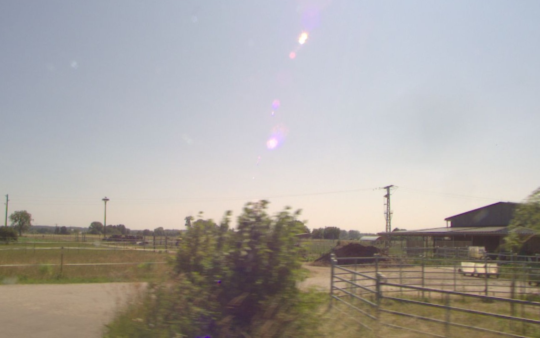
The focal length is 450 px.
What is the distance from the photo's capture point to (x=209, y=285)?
5.79 m

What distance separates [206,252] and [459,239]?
60585 mm

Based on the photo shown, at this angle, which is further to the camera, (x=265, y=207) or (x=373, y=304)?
(x=373, y=304)

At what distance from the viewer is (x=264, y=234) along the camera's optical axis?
6142mm

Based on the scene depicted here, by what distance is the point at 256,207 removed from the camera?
20.8 feet

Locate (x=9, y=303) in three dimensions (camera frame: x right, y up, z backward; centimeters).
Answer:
(-561, -277, -905)

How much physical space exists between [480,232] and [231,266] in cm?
4860

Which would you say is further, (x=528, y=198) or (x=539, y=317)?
(x=539, y=317)

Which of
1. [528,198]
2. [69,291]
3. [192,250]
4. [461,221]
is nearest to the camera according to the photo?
[192,250]

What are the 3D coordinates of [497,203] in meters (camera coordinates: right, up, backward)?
(27.41, -4.22, -56.39)

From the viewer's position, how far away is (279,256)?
5942 mm

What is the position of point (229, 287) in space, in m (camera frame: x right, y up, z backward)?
(-0.50, -1.41, -5.38)

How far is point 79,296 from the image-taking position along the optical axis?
1105 centimetres

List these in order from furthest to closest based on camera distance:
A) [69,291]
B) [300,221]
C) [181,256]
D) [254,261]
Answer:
[69,291], [181,256], [300,221], [254,261]

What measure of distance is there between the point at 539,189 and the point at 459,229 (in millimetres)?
46779

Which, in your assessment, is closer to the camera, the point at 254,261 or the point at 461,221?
the point at 254,261

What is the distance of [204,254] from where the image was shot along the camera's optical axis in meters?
8.30

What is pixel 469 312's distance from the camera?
52.9 ft

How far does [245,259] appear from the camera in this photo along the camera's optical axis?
582 centimetres

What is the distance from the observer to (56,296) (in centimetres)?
1081

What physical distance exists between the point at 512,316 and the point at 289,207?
12869mm

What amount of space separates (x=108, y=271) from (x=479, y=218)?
50218 mm

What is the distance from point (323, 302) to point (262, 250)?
10019 millimetres
